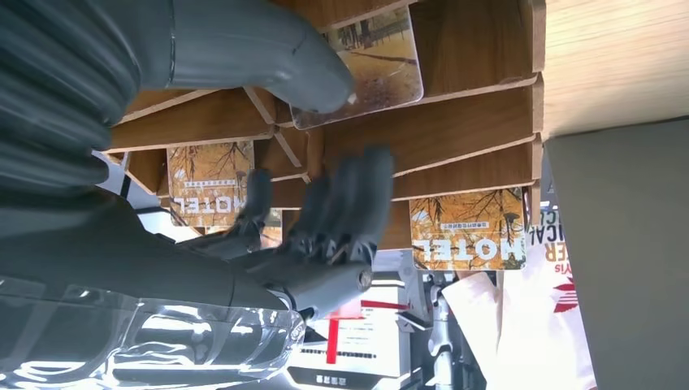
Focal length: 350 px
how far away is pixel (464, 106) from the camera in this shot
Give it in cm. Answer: 15.5
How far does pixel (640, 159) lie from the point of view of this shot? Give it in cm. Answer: 29.6
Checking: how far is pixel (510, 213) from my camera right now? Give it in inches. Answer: 6.7
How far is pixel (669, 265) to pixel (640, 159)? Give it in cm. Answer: 10.0
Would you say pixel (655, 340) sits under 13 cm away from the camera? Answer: No.
